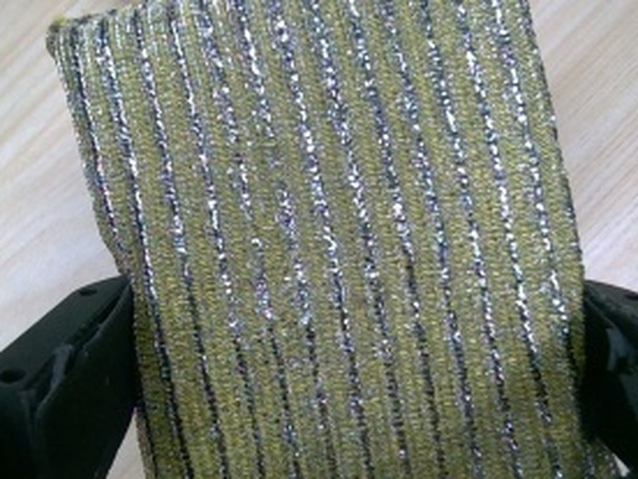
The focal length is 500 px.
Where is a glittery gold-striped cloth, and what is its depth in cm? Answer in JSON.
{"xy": [324, 172], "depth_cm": 9.2}
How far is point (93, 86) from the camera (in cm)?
9.3
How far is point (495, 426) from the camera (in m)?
0.091
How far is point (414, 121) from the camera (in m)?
0.092
